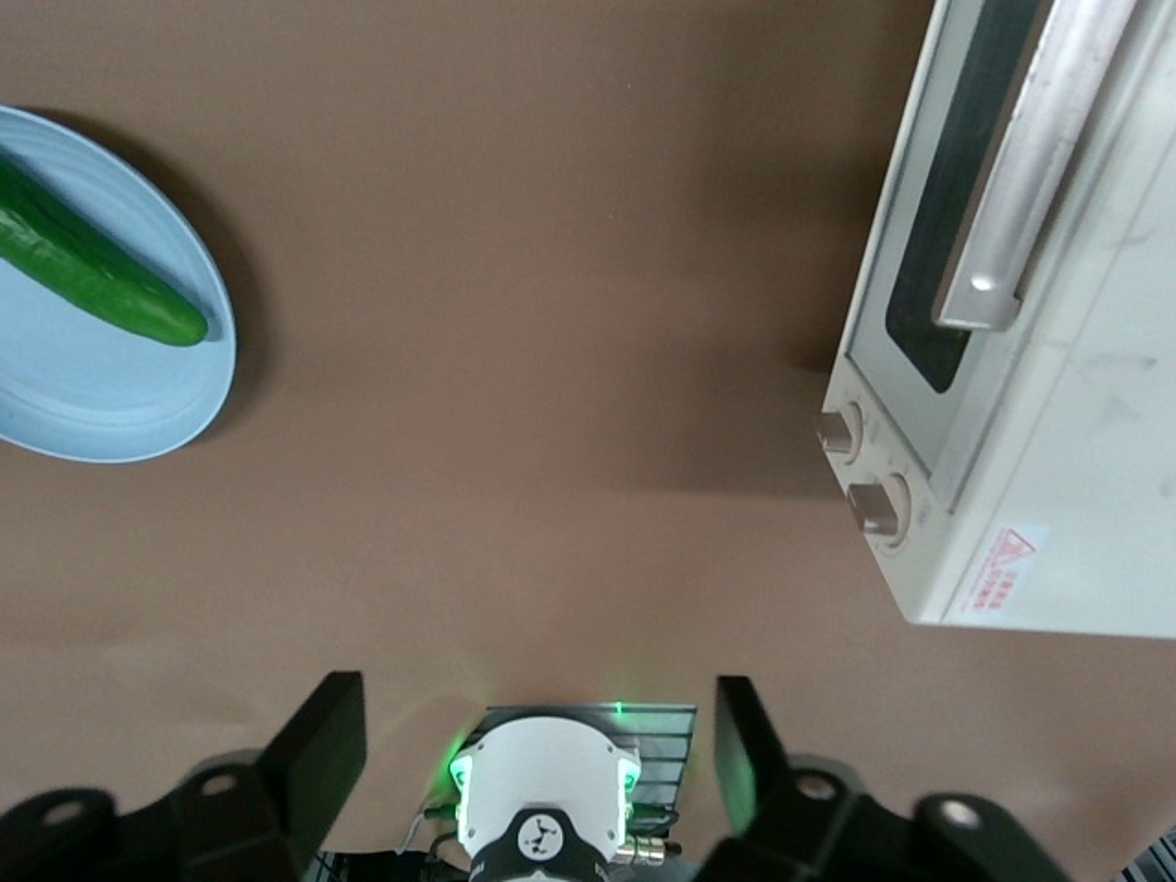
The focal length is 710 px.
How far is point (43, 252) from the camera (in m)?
0.391
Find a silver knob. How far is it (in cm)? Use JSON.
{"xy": [875, 515], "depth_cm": 34.8}
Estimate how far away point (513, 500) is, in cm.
54.2
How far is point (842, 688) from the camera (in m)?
0.668
